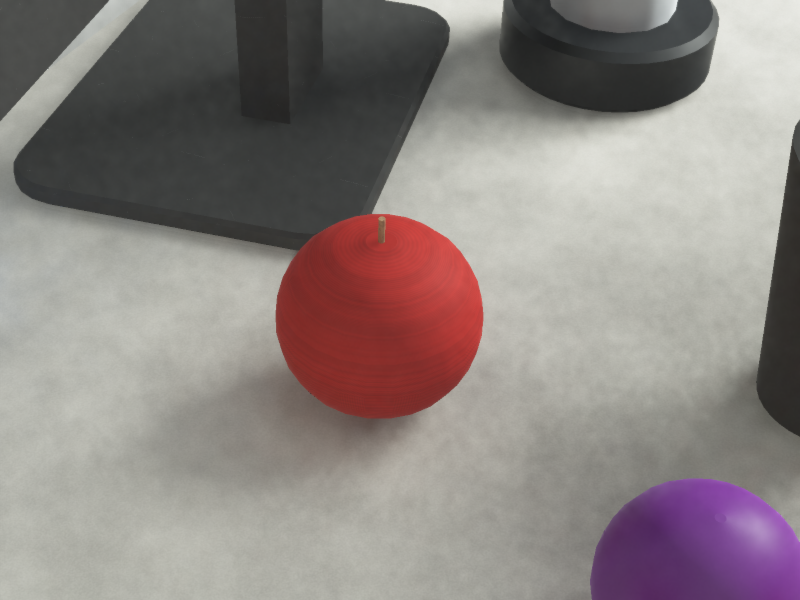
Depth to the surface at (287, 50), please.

0.594 m.

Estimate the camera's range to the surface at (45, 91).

0.655 m.

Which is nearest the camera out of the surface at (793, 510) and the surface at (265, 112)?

The surface at (793, 510).

